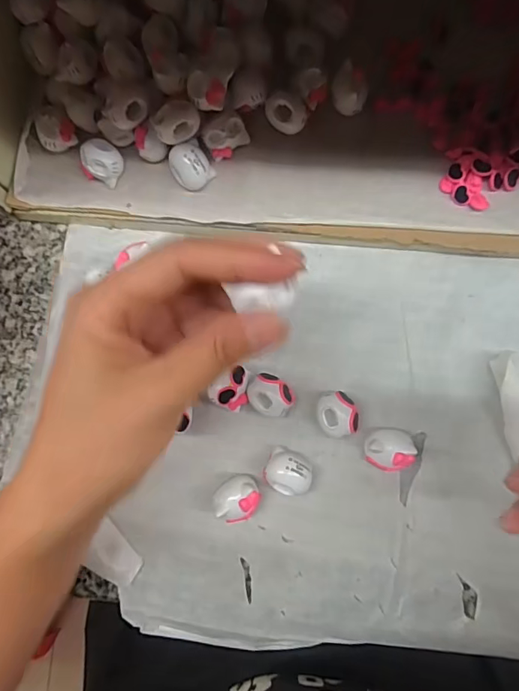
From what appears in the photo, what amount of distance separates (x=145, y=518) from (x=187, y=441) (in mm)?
49

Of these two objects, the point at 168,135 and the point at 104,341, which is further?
the point at 168,135

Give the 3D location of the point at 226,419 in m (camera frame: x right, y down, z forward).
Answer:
(-0.019, 0.043, 0.269)

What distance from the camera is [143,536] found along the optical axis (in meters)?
0.261

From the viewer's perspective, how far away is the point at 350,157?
28.0 cm

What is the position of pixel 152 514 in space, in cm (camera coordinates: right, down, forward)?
(-6.0, 9.5, 26.2)

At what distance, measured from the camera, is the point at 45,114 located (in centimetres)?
26.9

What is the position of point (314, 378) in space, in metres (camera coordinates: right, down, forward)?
(0.032, 0.019, 0.268)

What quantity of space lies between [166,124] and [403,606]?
288mm

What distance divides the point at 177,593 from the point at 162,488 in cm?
5.7

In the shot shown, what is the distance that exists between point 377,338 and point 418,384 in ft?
0.114

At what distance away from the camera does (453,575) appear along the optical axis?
0.808 ft

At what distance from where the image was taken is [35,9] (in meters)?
0.257

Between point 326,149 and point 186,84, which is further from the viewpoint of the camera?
point 326,149

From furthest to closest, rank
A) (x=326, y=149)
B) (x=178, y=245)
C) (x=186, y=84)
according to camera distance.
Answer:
(x=326, y=149)
(x=186, y=84)
(x=178, y=245)

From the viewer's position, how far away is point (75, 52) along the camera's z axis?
0.257 meters

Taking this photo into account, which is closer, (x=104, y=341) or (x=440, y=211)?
(x=104, y=341)

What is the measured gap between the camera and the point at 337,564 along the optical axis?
25.1 cm

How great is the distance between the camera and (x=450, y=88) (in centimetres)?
27.4

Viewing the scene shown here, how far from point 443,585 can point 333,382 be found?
0.398 ft

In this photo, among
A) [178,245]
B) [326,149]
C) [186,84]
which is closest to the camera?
[178,245]

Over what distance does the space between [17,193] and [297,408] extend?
0.684ft

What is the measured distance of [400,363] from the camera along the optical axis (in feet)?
0.873
